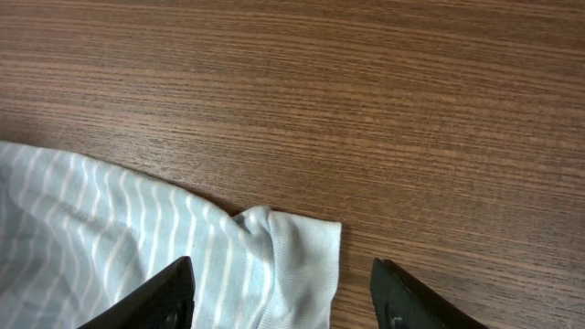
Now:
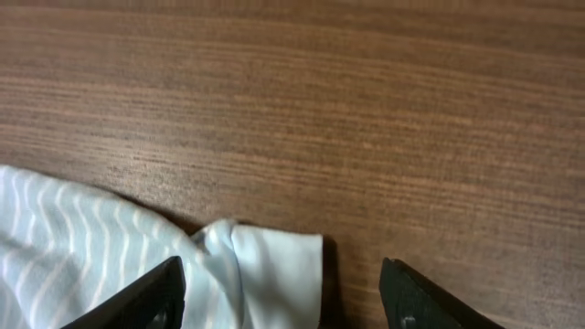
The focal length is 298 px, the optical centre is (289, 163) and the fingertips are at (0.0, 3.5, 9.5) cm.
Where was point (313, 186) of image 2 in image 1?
[323, 153]
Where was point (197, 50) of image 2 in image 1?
[223, 39]
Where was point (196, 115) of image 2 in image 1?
[224, 95]
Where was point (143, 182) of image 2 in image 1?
[181, 151]
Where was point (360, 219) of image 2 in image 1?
[362, 179]
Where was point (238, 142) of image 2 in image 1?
[260, 117]
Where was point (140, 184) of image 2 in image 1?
[178, 153]
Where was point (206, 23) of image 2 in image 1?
[230, 15]
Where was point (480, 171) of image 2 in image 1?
[460, 139]
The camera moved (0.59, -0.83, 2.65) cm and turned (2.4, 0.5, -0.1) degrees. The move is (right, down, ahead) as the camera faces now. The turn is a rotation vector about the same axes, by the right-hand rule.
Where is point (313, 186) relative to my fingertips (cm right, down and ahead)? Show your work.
In image 1: (323, 153)
Lens distortion: small
Without the rotation = (323, 153) rotated by (-2.4, -0.5, 0.1) degrees = (320, 166)
Disparity in y = 166 - 186 = -20 px
Pixels from centre = 166 - 163 = 3 px
Depth = (focal length * move down - pixels from centre * move ahead) / disparity = (298 * (-0.83) - 3 * 2.65) / (-20) = (-247.34 - 7.95) / (-20) = -255.29 / (-20) = 12.8 cm
Right of the camera = (x - centre x) * depth / focal length = (313 - 289) * 12.8 / 298 = 1.0 cm
Down from the camera = (y - centre y) * depth / focal length = (186 - 163) * 12.8 / 298 = 1.0 cm
From the fingertips = (right, down, depth) - fingertips = (1.0, 1.0, 12.8) - (0.0, 3.5, 9.5) = (1.0, -2.5, 3.3) cm
Would closing now pinch that exact spot? no
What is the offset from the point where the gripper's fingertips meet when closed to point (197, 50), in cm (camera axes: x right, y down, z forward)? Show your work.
In image 1: (223, 39)
Lens distortion: small
Without the rotation = (223, 39) rotated by (-2.4, -0.5, 0.1) degrees = (222, 53)
Disparity in x = 222 - 197 = 25 px
Pixels from centre = 222 - 289 = -67 px
Depth = (focal length * move right - pixels from centre * move ahead) / disparity = (298 * 0.59 - (-67) * 2.65) / 25 = (175.82 - (-177.55)) / 25 = 353.37 / 25 = 14.1 cm
Right of the camera = (x - centre x) * depth / focal length = (197 - 289) * 14.1 / 298 = -4.4 cm
Down from the camera = (y - centre y) * depth / focal length = (50 - 163) * 14.1 / 298 = -5.3 cm
From the fingertips = (right, down, depth) - fingertips = (-4.4, -5.3, 14.1) - (0.0, 3.5, 9.5) = (-4.4, -8.8, 4.6) cm
Would closing now pinch that exact spot? no
